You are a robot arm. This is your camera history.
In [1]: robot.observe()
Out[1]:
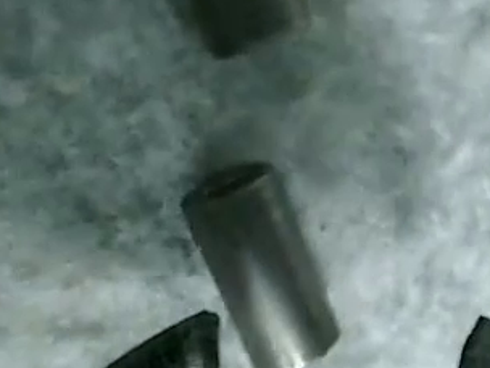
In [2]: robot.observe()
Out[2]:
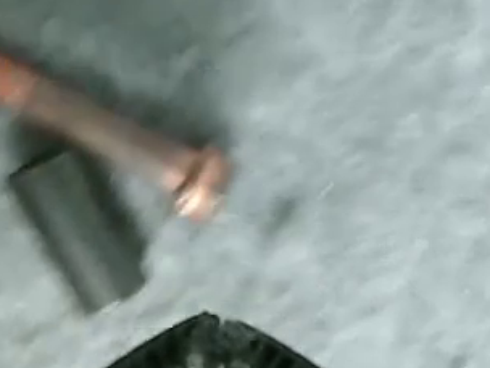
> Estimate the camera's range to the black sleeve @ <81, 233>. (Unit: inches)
5.9 inches
